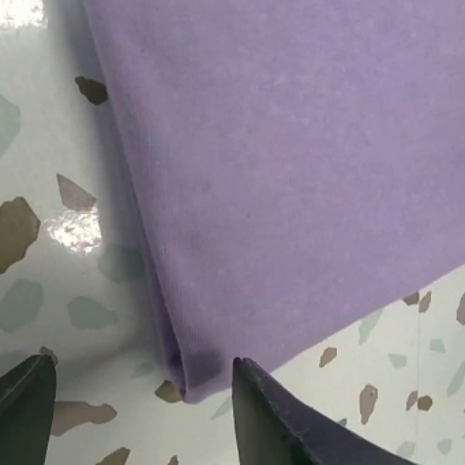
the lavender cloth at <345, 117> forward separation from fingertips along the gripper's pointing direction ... 76 mm.
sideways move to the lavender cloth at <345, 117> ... Right 67 mm.
